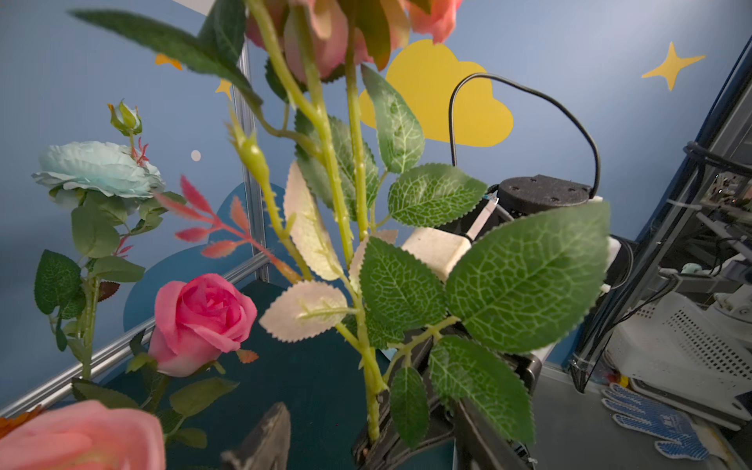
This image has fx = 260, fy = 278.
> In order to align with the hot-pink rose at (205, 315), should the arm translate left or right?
Left
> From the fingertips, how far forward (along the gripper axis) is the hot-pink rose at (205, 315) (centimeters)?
5.9cm
